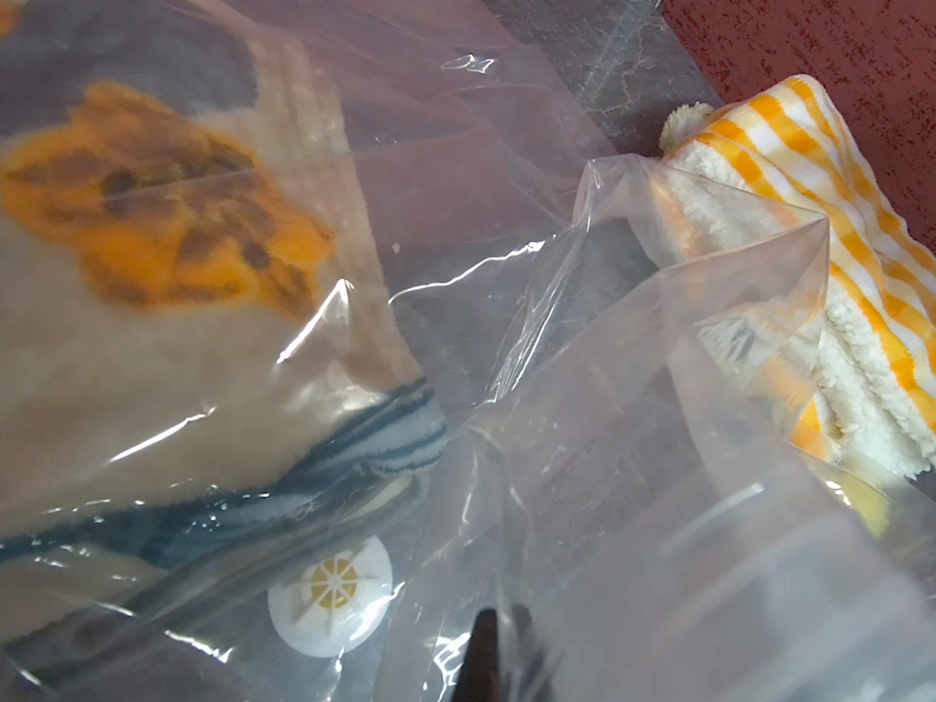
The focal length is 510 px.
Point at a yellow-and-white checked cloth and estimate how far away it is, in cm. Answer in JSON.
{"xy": [911, 400], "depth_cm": 28.6}
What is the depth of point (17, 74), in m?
0.177
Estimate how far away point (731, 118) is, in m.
0.364
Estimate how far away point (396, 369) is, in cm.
20.8
